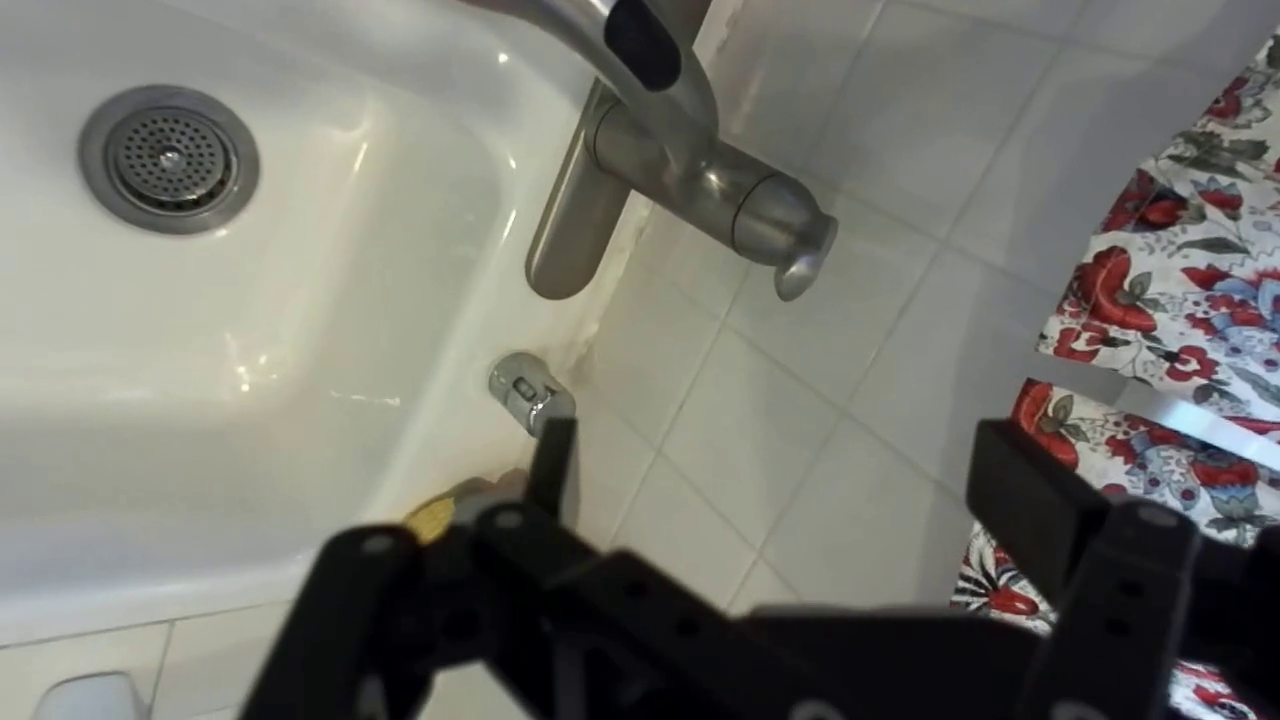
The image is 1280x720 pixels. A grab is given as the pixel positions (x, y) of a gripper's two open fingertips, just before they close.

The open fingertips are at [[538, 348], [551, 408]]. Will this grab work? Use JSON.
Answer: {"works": true}

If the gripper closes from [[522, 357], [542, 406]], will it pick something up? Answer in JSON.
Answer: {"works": true}

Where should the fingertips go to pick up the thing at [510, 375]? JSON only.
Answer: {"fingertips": [[479, 415], [577, 359]]}

